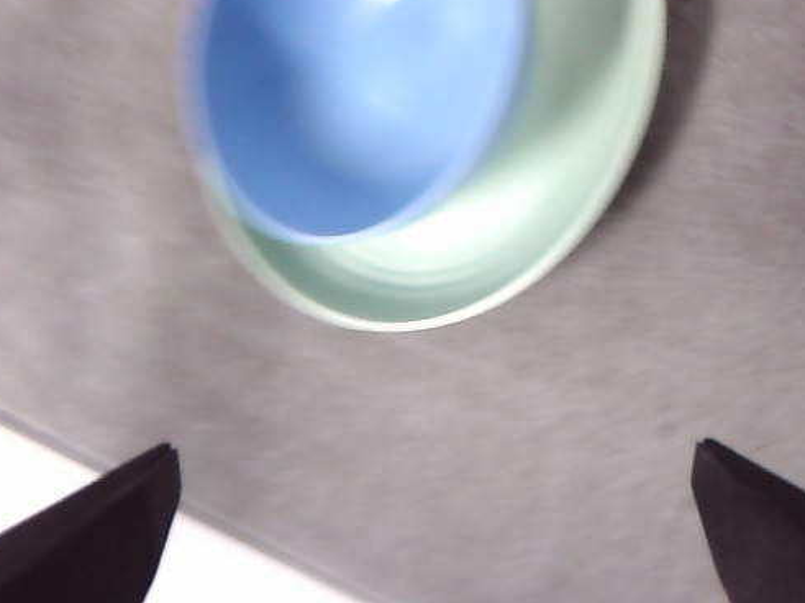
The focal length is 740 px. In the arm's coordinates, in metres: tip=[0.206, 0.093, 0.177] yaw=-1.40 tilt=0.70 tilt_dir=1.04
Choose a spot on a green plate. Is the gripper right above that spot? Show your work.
Green plate: at (459, 261)
Going straight down, the gripper lands at: (679, 398)
Error right in the picture ~ -0.081 m
Error up in the picture ~ 0.049 m
Picture right, in the arm's axes = (cos(yaw), sin(yaw)) = (cos(-1.40), sin(-1.40)) = (0.170, -0.985)
Picture up, in the arm's axes = (-sin(yaw), cos(yaw)) = (0.985, 0.170)
Move = error right * picture right + error up * picture up = -0.081 * (0.170, -0.985) + 0.049 * (0.985, 0.170) = (0.034, 0.088) m
New position = tip + move = (0.206, 0.093) + (0.034, 0.088) = (0.240, 0.181) m
Length of the move = sqrt(0.034**2 + 0.088**2) = 0.094 m
Lined up (within 0.02 m)? 0.094 >= 0.02, so no
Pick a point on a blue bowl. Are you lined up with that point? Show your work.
Blue bowl: at (358, 40)
Going straight down, the gripper lands at: (679, 398)
Error right in the picture ~ -0.129 m
Error up in the picture ~ 0.146 m
Picture right, in the arm's axes = (cos(yaw), sin(yaw)) = (cos(-1.40), sin(-1.40)) = (0.170, -0.985)
Picture up, in the arm's axes = (-sin(yaw), cos(yaw)) = (0.985, 0.170)
Move = error right * picture right + error up * picture up = -0.129 * (0.170, -0.985) + 0.146 * (0.985, 0.170) = (0.122, 0.152) m
New position = tip + move = (0.206, 0.093) + (0.122, 0.152) = (0.328, 0.245) m
Length of the move = sqrt(0.122**2 + 0.152**2) = 0.195 m
Lined up (within 0.02 m)? 0.195 >= 0.02, so no
